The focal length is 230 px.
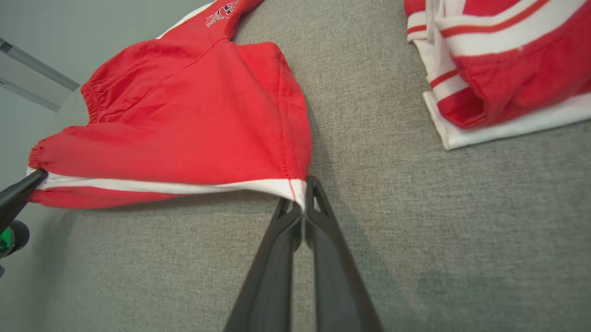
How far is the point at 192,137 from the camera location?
17.7cm

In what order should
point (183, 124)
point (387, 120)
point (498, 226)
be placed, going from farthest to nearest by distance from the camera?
point (183, 124) > point (387, 120) > point (498, 226)

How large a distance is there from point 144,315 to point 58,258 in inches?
6.79

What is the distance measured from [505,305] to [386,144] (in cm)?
8.7

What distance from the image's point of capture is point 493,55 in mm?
82

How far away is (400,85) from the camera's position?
138 mm

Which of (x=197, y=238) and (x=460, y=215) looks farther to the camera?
(x=197, y=238)

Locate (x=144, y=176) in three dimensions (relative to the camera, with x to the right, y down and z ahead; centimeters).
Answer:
(-11.5, 1.0, 17.2)

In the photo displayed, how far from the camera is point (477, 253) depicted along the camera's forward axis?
0.320 feet

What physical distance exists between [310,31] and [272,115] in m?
0.099

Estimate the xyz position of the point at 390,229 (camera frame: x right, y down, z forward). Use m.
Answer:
(0.048, 0.033, 0.114)

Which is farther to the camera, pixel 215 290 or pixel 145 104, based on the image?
pixel 145 104

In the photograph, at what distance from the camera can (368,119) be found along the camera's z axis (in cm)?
13.7

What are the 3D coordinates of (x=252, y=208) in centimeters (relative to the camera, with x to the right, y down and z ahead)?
(-2.8, 2.9, 14.9)

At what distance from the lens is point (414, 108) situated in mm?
129

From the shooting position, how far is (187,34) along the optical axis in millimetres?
249

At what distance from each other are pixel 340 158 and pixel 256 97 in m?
0.070

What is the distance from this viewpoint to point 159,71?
24.7 centimetres

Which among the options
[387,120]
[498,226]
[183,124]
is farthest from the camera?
[183,124]

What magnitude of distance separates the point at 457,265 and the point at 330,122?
10.0 cm

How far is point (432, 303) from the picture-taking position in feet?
0.323

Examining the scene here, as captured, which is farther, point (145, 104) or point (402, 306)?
point (145, 104)

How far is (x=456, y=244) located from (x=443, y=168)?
0.036 metres
